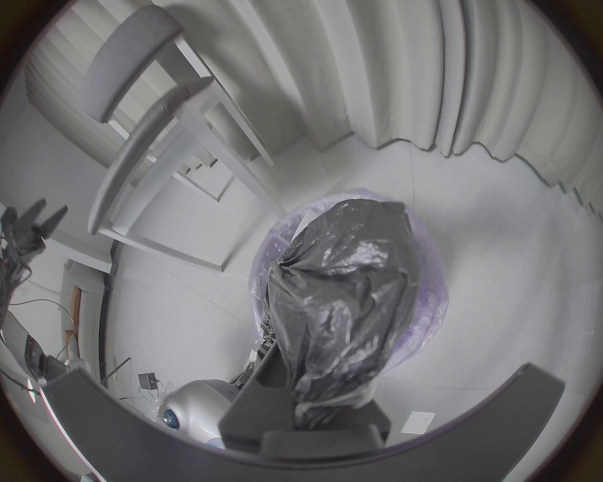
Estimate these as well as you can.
Between the spot at 355,104 and the spot at 237,197, the one closer to the camera is the spot at 355,104.
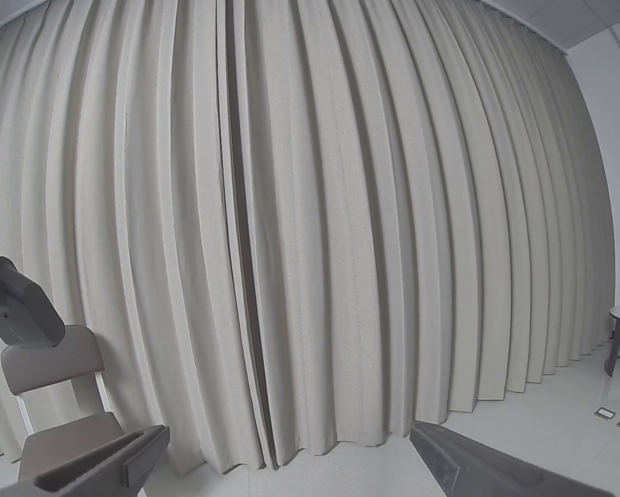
Between the spot at 226,67 and the spot at 390,85, the one closer to the camera is the spot at 226,67.
